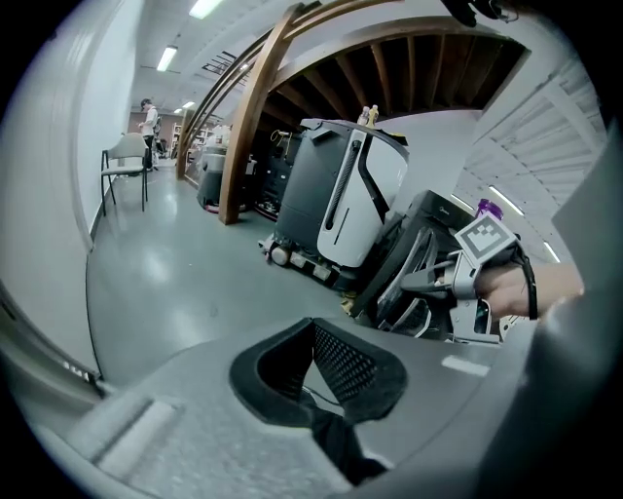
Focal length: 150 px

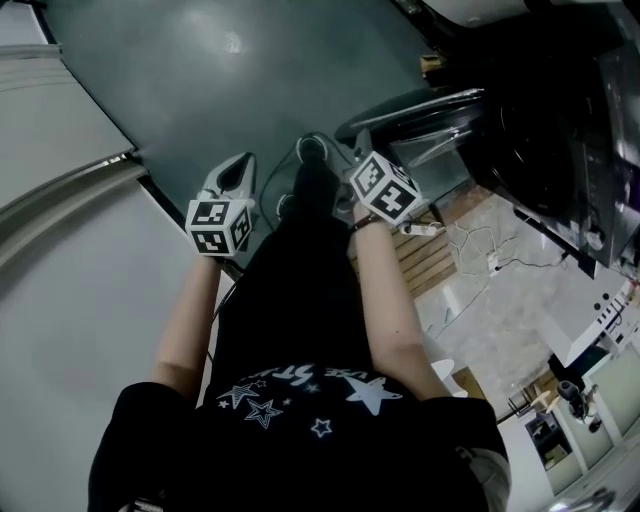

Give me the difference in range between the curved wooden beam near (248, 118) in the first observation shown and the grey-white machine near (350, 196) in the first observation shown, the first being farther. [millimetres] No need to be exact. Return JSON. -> {"value_mm": 127}
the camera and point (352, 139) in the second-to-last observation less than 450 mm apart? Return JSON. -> {"value": false}
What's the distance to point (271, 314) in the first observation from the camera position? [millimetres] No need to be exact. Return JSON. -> {"value_mm": 760}
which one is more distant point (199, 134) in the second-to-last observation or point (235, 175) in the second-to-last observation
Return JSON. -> {"value": "point (199, 134) in the second-to-last observation"}
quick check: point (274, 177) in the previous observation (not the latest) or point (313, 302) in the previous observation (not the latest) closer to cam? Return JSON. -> {"value": "point (313, 302) in the previous observation (not the latest)"}
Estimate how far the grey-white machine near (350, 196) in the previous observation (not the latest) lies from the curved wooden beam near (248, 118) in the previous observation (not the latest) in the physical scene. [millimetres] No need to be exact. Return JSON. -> {"value_mm": 1066}
